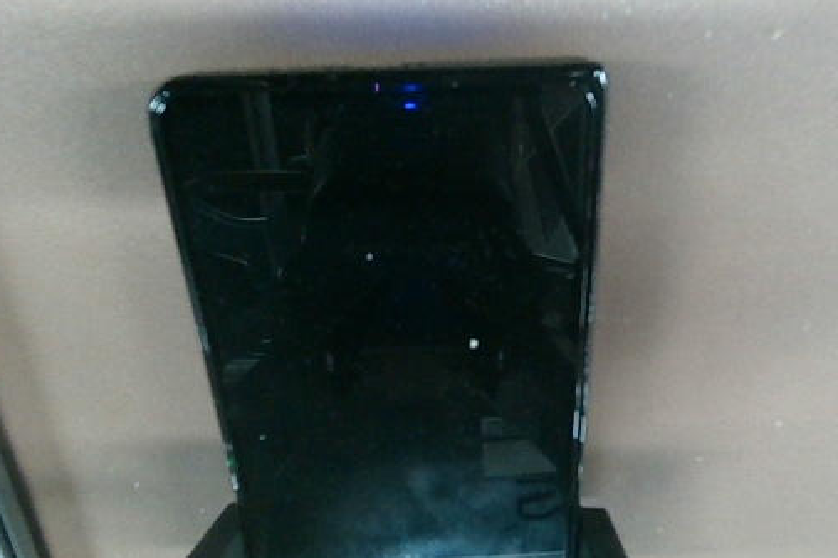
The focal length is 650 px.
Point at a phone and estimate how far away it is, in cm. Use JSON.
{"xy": [385, 226], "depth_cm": 10.5}
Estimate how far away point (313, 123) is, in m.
0.10
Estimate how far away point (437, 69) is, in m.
0.10
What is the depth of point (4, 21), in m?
0.11
